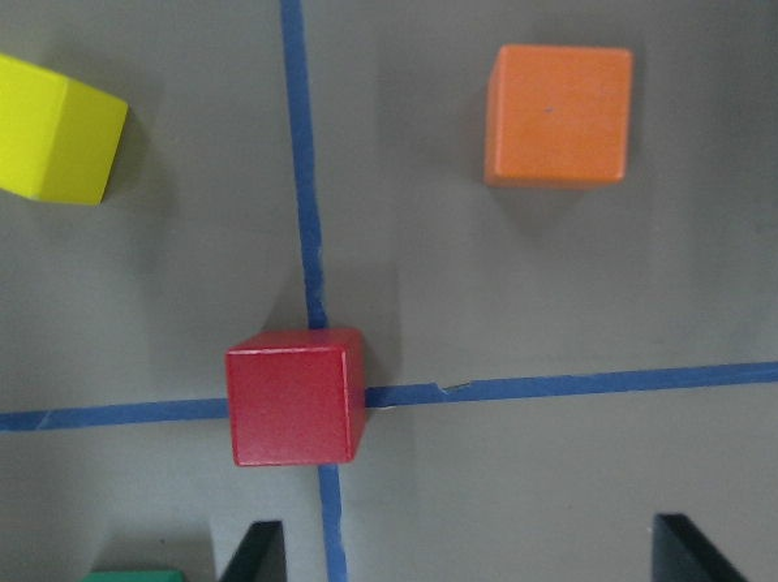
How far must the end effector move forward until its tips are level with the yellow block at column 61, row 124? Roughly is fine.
about 0.08 m
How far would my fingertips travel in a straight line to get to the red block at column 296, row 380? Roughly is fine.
about 0.10 m
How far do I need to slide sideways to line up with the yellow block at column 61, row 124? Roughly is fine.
left 0.15 m
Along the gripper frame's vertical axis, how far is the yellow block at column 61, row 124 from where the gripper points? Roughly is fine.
up 0.12 m
